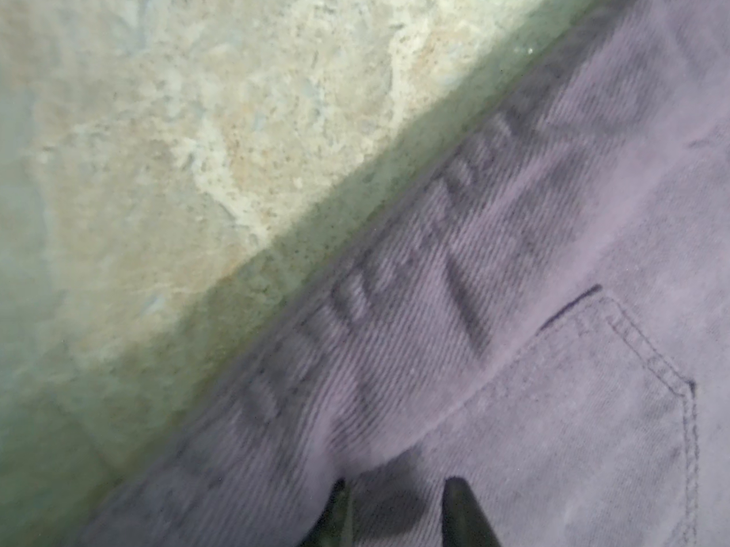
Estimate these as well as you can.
Would the horizontal pixel coordinate of the centre be smaller than that of the fabric @ <604, 328>?
A. no
B. yes
B
To tow the fabric @ <604, 328> toward the nearer side edge of the picture, do you pull it right?
A. yes
B. no
A
Which way, left or right, is the correct direction to pan the camera to centre the back pocket @ <573, 443>?
A. right
B. left
A
